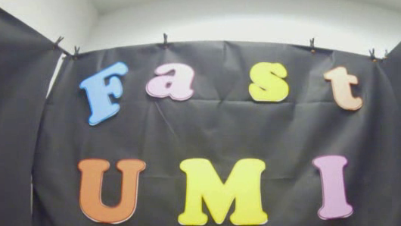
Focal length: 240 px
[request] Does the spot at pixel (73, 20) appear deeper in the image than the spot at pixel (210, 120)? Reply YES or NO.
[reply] YES.
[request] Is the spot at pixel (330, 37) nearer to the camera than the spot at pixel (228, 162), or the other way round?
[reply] The spot at pixel (228, 162).
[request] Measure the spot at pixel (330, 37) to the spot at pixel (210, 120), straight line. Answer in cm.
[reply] 108.2 cm.
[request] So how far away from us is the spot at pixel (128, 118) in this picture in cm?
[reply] 110.0 cm.
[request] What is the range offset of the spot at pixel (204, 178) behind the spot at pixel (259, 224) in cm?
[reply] 13.6 cm.
